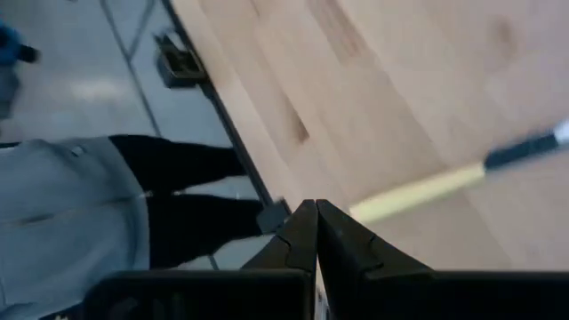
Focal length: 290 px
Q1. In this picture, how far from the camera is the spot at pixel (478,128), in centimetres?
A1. Close to 19.8 centimetres.

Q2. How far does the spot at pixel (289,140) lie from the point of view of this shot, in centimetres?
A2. Approximately 31.1 centimetres.

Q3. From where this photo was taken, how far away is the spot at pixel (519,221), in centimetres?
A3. The depth is 19.3 centimetres.

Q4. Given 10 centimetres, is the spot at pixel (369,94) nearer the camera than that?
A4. No

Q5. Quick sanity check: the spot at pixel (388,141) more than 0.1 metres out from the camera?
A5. Yes

